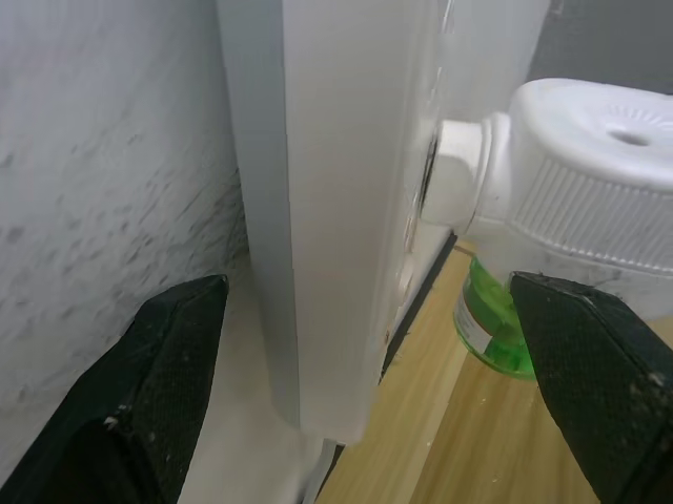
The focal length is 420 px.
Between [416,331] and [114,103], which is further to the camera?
[416,331]

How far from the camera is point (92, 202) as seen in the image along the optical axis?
0.214 ft

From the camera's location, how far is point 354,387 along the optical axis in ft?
0.377

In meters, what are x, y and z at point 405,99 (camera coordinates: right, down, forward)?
(0.011, -0.023, 0.062)

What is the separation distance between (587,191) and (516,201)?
0.015 m

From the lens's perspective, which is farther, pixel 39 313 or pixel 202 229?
pixel 202 229

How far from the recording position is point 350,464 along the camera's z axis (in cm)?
29.8

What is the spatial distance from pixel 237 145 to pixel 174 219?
2.1cm

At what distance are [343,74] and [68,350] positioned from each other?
0.217ft

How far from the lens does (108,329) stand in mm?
79

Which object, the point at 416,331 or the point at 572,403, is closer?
the point at 572,403

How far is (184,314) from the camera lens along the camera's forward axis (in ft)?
0.238

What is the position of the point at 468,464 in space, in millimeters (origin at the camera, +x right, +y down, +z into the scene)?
(95, 152, 292)

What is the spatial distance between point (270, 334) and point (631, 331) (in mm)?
74

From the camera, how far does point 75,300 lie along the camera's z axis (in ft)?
0.229

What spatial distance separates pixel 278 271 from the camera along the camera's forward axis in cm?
8.8

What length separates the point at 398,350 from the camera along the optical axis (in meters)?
0.369

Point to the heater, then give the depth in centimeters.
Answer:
(600,200), 8.4 centimeters
